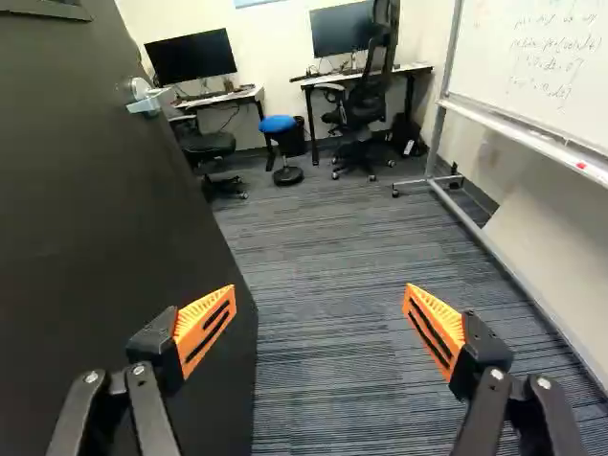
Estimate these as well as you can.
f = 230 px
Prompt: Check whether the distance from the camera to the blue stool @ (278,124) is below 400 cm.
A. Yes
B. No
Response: A.

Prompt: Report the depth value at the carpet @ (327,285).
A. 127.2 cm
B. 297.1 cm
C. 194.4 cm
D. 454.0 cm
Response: A.

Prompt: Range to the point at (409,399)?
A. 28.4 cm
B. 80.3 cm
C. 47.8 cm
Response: B.

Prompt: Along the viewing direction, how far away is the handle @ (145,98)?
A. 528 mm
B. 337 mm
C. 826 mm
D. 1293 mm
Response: A.

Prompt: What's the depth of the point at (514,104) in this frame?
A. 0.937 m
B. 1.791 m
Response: A.

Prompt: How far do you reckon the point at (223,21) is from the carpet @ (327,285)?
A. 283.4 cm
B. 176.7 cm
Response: A.

